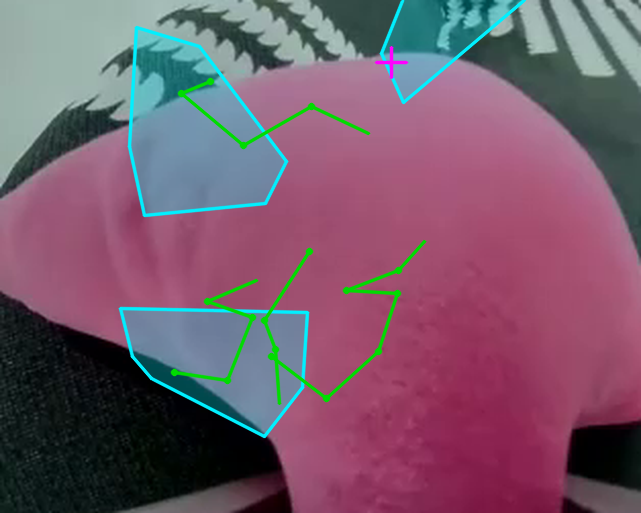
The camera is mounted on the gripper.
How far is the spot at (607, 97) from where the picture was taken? approximately 25.6 cm
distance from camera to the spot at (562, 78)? approximately 31.3 cm
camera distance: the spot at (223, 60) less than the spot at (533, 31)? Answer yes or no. yes
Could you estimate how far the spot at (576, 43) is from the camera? approximately 33.9 cm
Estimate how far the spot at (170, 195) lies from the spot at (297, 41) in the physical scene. approximately 24.0 cm
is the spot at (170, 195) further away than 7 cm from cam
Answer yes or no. yes
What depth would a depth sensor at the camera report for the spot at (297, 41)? approximately 27.7 cm
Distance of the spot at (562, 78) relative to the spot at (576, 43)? approximately 12.2 cm
